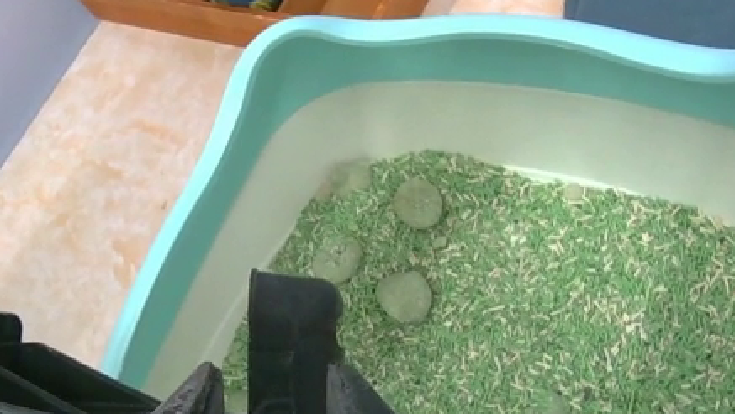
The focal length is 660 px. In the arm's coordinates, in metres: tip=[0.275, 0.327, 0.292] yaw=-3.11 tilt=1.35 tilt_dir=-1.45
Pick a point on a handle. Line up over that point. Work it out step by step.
Handle: pixel (291, 325)
Where the gripper would land: (301, 393)
Offset right in the image ≈ -0.005 m
Offset up in the image ≈ 0.021 m
Image right, in the arm's axes = (cos(yaw), sin(yaw)) = (cos(-3.11), sin(-3.11)) = (-1.000, -0.032)
Image up, in the arm's axes = (-sin(yaw), cos(yaw)) = (0.032, -1.000)
Move = offset right × image right + offset up × image up = -0.005 × (-1.000, -0.032) + 0.021 × (0.032, -1.000) = (0.006, -0.021) m
Goal = tip + move = (0.275, 0.327) + (0.006, -0.021) = (0.281, 0.306) m
Distance to move = √(0.006² + (-0.021)²) = 0.022 m
Lined up before the move (within 0.02 m)? 0.022 ≥ 0.02, so no
